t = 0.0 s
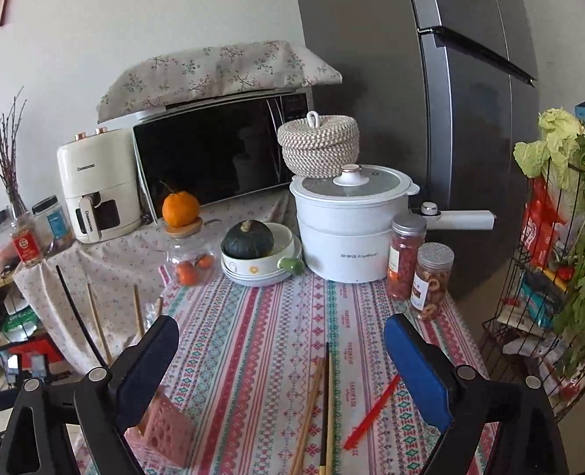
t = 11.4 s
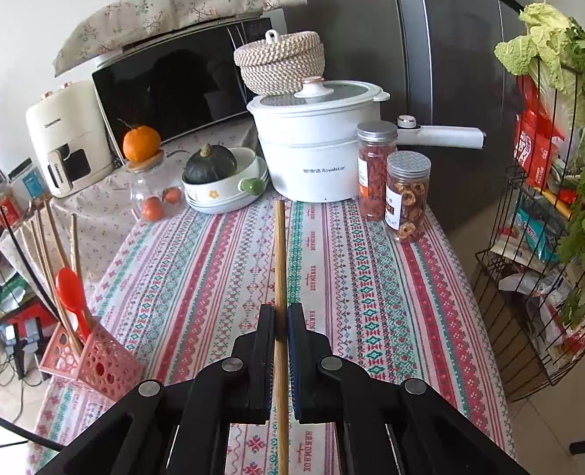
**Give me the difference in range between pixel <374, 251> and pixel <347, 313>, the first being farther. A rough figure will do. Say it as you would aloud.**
sixty-six millimetres

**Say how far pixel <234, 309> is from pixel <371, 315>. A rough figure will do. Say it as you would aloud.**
one hundred sixty-six millimetres

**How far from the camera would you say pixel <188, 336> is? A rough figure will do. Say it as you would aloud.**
two hundred ninety-eight millimetres

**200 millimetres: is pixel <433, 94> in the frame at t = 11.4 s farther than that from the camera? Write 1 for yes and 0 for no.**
1

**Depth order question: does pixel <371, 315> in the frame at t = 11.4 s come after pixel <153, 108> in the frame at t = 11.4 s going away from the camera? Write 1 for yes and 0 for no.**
0

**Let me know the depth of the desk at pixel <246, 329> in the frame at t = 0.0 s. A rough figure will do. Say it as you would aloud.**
four hundred twenty-seven millimetres

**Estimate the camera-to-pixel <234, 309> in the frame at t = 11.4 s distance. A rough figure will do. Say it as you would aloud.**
three hundred twenty-four millimetres

